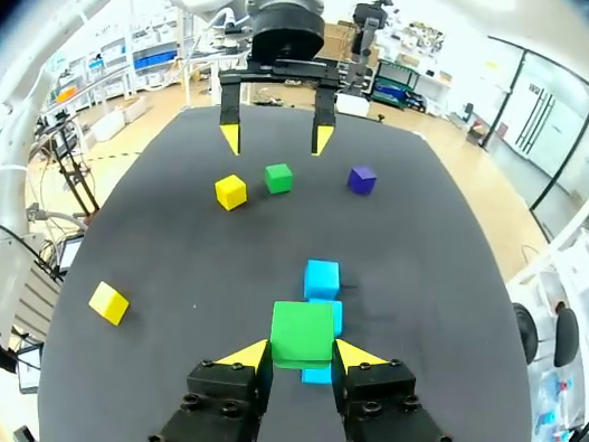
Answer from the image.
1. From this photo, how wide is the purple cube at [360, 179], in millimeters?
The physical width of the purple cube at [360, 179] comes out to 41 mm.
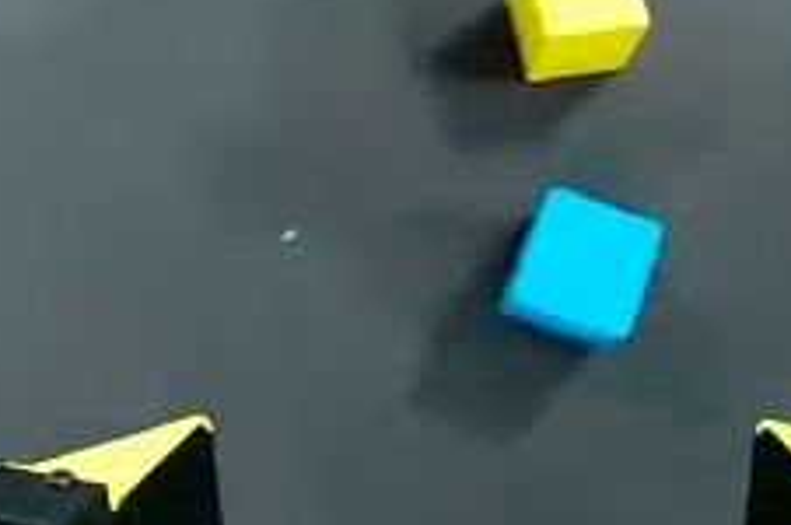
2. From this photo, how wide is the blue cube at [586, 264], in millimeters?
The physical width of the blue cube at [586, 264] comes out to 32 mm.
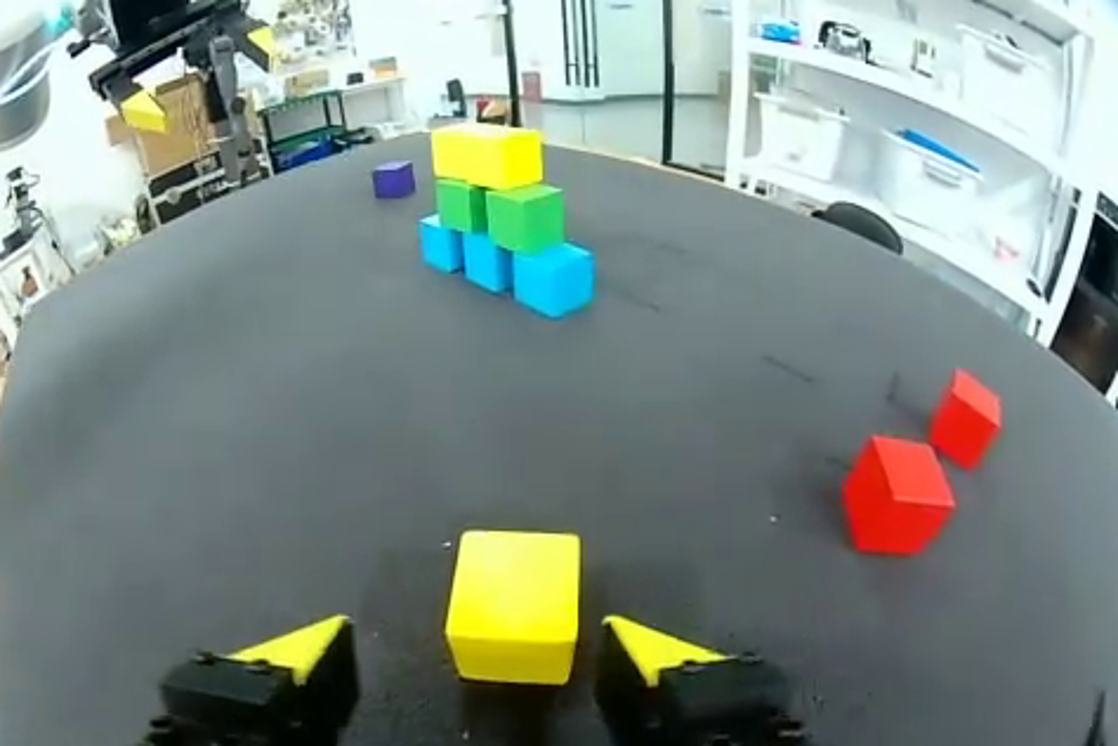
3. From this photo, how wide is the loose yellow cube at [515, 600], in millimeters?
The physical width of the loose yellow cube at [515, 600] comes out to 29 mm.
